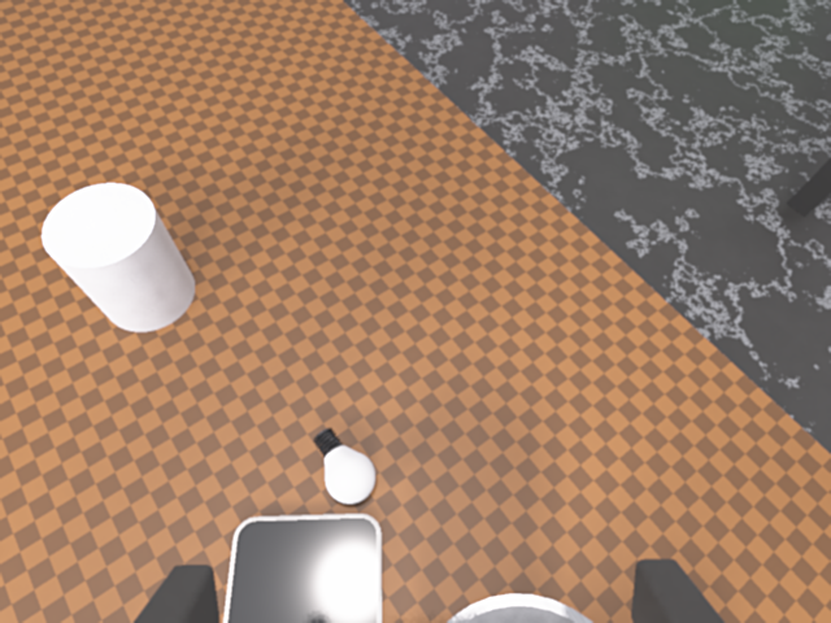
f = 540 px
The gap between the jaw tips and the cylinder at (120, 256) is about 23.0 cm.
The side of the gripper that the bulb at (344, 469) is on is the left.
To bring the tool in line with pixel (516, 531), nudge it right.
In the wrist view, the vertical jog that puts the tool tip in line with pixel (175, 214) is 5.2 cm up.
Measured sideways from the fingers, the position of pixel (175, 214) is 16.2 cm to the left.
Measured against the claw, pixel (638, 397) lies right.
